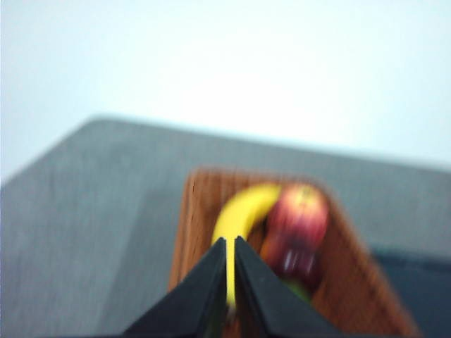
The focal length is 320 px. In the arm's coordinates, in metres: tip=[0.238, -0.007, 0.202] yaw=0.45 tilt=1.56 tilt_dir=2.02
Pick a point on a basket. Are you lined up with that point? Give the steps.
Basket: pixel (354, 296)
Where the gripper would land, going straight down: below the image
Error right in the image ≈ 0.140 m
Error up in the image ≈ 0.138 m
Image right, in the arm's axes = (cos(yaw), sin(yaw)) = (cos(0.45), sin(0.45)) = (0.900, 0.435)
Image up, in the arm's axes = (-sin(yaw), cos(yaw)) = (-0.435, 0.900)
Move = error right * image right + error up * image up = 0.140 * (0.900, 0.435) + 0.138 * (-0.435, 0.900) = (0.066, 0.185) m
Target = tip + move = (0.238, -0.007) + (0.066, 0.185) = (0.304, 0.178) m
Length of the move = sqrt(0.066^2 + 0.185^2) = 0.196 m
Lined up (within 0.02 m)? 0.196 >= 0.02, so no
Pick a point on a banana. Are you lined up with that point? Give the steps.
Banana: pixel (251, 204)
Where the gripper would land, going straight down: below the image
Error right in the image ≈ 0.042 m
Error up in the image ≈ 0.253 m
Image right, in the arm's axes = (cos(yaw), sin(yaw)) = (cos(0.45), sin(0.45)) = (0.900, 0.435)
Image up, in the arm's axes = (-sin(yaw), cos(yaw)) = (-0.435, 0.900)
Move = error right * image right + error up * image up = 0.042 * (0.900, 0.435) + 0.253 * (-0.435, 0.900) = (-0.072, 0.246) m
Target = tip + move = (0.238, -0.007) + (-0.072, 0.246) = (0.166, 0.239) m
Length of the move = sqrt((-0.072)^2 + 0.246^2) = 0.256 m
Lined up (within 0.02 m)? 0.256 >= 0.02, so no
